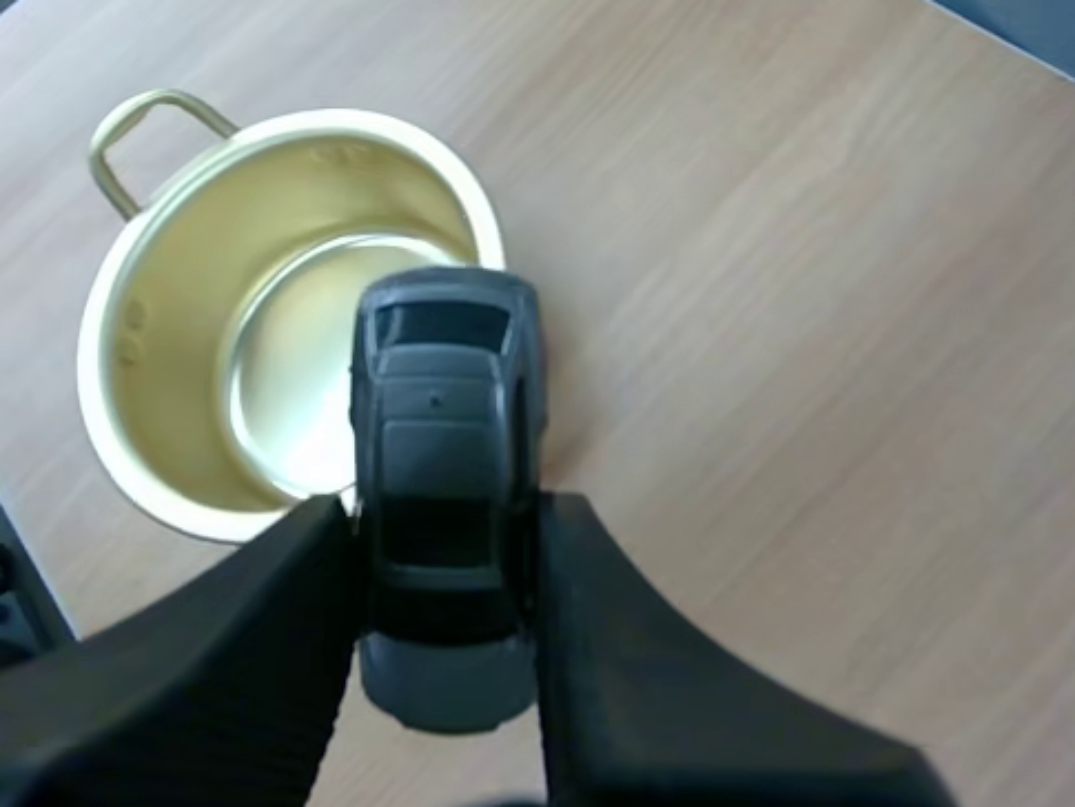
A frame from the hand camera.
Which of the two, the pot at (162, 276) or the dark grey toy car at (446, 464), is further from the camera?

pot

